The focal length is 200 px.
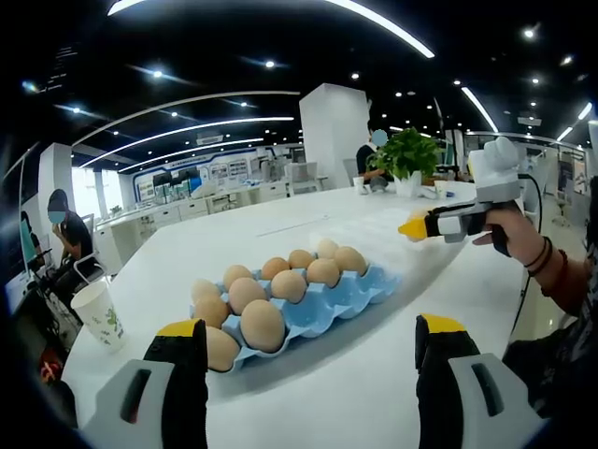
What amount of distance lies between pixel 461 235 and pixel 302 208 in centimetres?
68.1

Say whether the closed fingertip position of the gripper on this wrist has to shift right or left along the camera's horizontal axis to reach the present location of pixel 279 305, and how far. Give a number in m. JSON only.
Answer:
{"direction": "left", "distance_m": 0.024}

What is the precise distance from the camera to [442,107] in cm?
364.3

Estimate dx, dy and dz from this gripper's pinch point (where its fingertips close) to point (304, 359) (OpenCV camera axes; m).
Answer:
(0.000, 0.071, 0.029)

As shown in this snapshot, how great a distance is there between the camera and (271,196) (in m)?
2.82

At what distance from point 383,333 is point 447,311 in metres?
0.09

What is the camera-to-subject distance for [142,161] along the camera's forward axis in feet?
14.57

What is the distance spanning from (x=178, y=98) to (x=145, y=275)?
13.356 ft

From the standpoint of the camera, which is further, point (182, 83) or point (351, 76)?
point (351, 76)

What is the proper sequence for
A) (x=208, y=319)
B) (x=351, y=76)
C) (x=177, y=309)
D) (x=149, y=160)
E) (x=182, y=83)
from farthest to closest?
(x=149, y=160), (x=351, y=76), (x=182, y=83), (x=177, y=309), (x=208, y=319)

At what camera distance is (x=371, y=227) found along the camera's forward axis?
1.590 ft

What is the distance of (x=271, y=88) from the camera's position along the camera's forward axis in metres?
3.33

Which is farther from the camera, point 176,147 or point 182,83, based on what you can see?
point 176,147

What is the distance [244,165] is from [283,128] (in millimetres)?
1678

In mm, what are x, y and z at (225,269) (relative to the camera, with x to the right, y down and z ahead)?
(-158, 81, 355)

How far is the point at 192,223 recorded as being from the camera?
2.749 feet

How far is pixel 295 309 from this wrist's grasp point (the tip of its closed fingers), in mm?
71

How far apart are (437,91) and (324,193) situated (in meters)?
4.59

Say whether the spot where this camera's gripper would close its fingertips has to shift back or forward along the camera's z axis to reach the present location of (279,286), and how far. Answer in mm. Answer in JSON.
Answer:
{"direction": "forward", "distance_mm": 69}

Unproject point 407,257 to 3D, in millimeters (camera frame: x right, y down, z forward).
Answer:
(176, 52, 311)

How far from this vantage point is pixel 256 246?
18.16 inches

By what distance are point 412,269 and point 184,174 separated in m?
5.87

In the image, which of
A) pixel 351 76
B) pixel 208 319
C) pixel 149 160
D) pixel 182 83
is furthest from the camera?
pixel 149 160

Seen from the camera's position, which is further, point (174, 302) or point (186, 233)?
point (186, 233)

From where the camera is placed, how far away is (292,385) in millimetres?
125

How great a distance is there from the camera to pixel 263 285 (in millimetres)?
215

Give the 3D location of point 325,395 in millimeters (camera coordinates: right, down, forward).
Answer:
(15, 131, 113)
